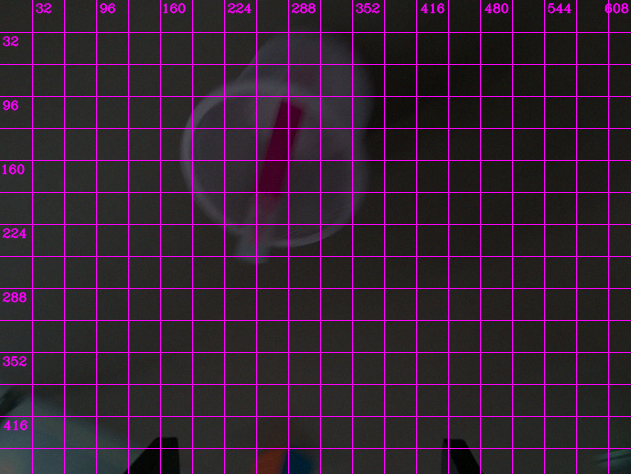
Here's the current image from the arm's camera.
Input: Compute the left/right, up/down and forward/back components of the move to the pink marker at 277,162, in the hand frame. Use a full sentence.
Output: In the end effector's own frame, reaching the pink marker at 277,162 takes a move of 1.0 inches to the left, 4.7 inches up and 3.7 inches forward.
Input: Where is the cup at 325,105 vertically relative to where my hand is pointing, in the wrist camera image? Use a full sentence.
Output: Measured in the wrist cam image, the cup at 325,105's vertical distance from the end effector's aim line is 5.4 inches up.
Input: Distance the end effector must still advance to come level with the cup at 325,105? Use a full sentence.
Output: Measured along the approach axis, the fingertips are short of the cup at 325,105 by 1.9 inches.
